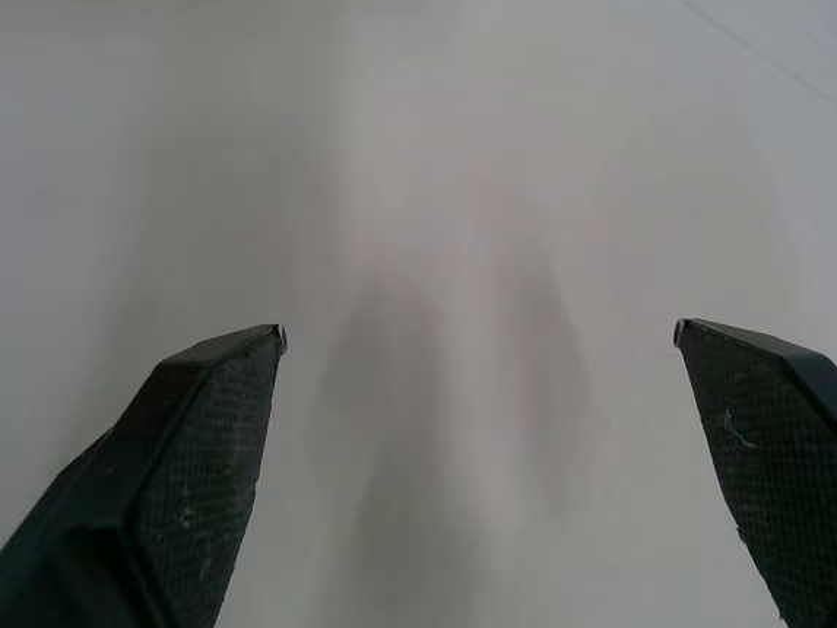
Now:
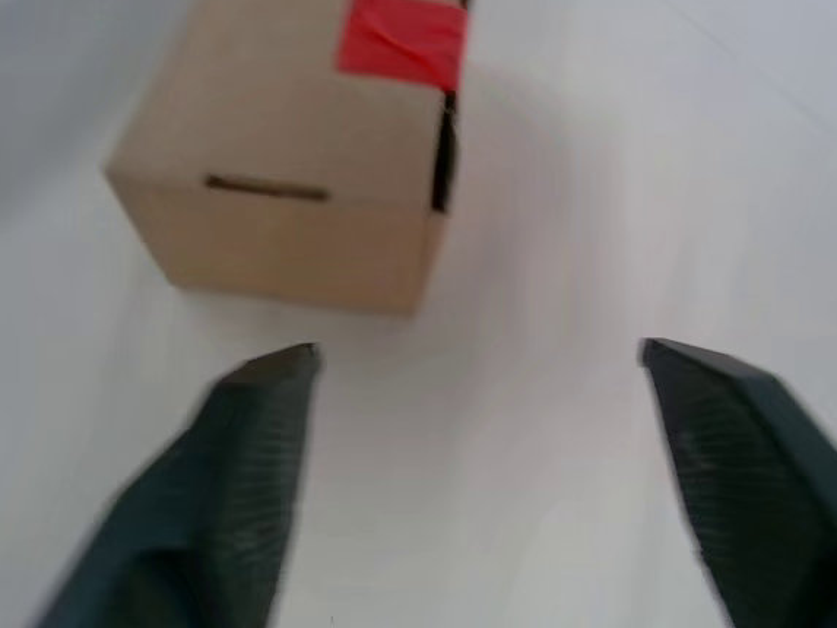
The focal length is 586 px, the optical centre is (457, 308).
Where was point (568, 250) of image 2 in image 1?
[329, 103]
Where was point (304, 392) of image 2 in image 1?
on the gripper
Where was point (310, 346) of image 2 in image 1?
on the gripper
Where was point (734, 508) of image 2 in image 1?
on the gripper
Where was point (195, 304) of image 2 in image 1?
out of view
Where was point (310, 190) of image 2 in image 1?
out of view
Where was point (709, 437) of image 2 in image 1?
on the gripper
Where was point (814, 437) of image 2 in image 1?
on the gripper
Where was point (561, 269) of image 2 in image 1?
[318, 121]
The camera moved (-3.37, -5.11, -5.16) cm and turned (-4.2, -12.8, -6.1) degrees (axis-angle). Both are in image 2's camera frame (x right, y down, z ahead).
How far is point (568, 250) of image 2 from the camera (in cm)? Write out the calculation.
Match in image 1: (329, 103)
Lens distortion: small
Corrected for the turn = (329, 103) rotated by (4.2, 12.8, 6.1) degrees = (485, 52)
Disparity in y = 52 − 250 = -198 px
Pixels from centre = 52 − 308 = -256 px
Depth = (focal length × move down − pixels from centre × move ahead) / disparity = (586 × (-5.11) − (-256) × (-5.16)) / (-198) = (-2994.46 − 1320.96) / (-198) = -4315.42 / (-198) = 21.8 cm
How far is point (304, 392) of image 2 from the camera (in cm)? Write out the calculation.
Match in image 1: it moves with the camera, so can't triangulate
Depth ≈ 9.0 cm
